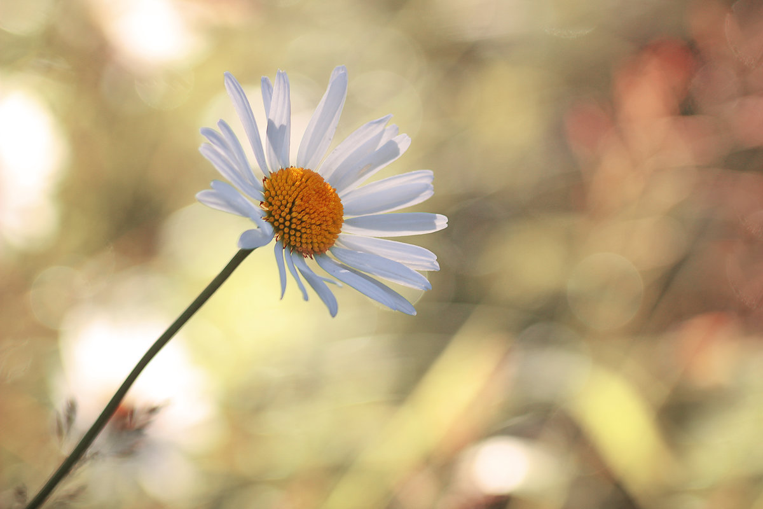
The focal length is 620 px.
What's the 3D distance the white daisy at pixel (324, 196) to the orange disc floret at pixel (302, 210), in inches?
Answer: 0.2 inches
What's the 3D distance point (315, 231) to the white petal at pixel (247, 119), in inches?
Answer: 0.8 inches
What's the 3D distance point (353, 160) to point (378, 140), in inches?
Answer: 0.2 inches
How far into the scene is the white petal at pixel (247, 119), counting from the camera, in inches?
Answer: 3.5 inches
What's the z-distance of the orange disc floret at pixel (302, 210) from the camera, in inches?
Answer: 3.8 inches
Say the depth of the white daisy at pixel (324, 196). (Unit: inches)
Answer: 3.9 inches
